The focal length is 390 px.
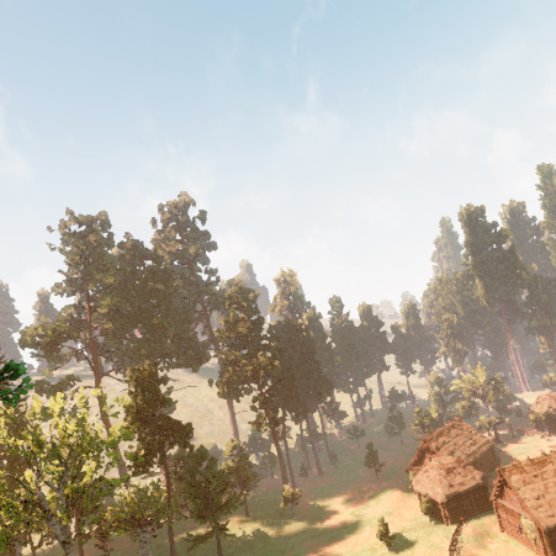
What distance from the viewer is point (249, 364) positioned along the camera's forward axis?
61.7 meters

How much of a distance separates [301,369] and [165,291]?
28322mm

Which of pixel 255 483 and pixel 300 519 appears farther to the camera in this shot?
pixel 255 483

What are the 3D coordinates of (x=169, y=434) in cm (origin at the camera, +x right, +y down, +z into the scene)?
(-1401, 2068, 5053)

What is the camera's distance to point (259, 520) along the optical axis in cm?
5358

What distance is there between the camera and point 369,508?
167 ft

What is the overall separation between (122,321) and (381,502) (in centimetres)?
4954

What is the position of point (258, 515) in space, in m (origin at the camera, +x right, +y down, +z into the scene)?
(-2.92, 35.41, 54.92)

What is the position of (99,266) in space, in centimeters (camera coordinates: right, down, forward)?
(-2991, -118, 7013)

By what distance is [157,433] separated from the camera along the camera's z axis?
47.7 m

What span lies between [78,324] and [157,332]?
13463 millimetres

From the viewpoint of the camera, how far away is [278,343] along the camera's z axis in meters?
77.3

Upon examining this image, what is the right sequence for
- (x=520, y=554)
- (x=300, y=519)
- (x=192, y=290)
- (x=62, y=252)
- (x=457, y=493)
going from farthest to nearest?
1. (x=192, y=290)
2. (x=62, y=252)
3. (x=300, y=519)
4. (x=457, y=493)
5. (x=520, y=554)

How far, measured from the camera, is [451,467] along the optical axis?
1741 inches

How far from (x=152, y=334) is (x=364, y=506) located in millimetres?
43526

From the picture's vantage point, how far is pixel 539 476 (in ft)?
116

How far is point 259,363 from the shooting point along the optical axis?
59638mm

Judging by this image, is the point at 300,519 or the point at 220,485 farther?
the point at 300,519

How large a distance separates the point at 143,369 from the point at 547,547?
46.7 metres

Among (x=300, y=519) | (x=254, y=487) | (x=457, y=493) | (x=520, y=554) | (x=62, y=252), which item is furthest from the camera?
(x=62, y=252)

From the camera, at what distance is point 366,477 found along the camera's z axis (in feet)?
215

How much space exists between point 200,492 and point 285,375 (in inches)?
1064

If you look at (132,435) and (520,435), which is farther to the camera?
(520,435)
